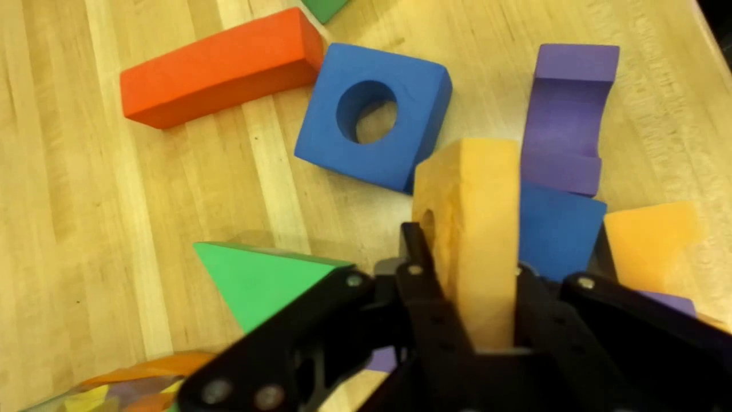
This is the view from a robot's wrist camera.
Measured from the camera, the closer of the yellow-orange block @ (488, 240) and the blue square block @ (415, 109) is the yellow-orange block.
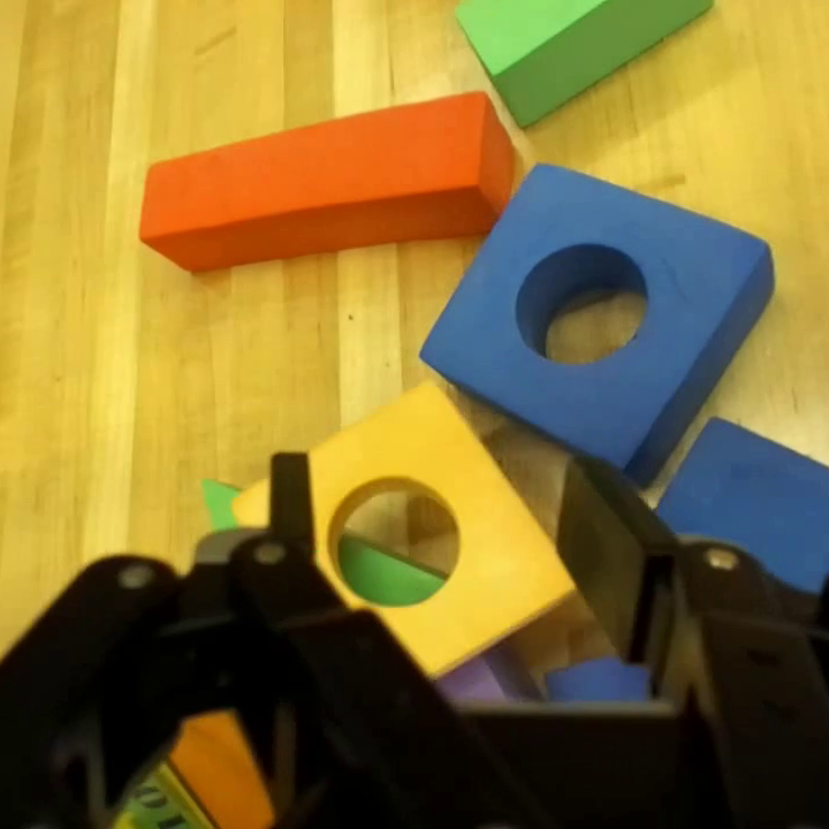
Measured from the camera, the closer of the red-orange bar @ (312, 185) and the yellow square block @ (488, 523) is the yellow square block.
